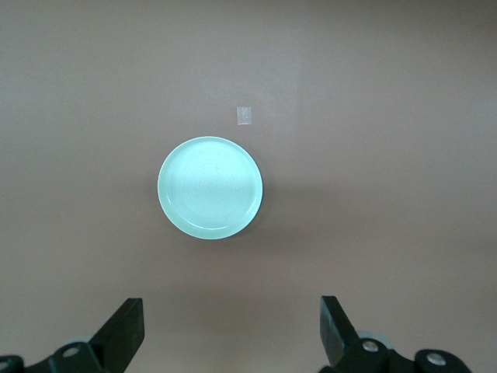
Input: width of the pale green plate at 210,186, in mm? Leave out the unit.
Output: 184
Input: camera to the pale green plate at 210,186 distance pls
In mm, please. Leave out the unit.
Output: 541
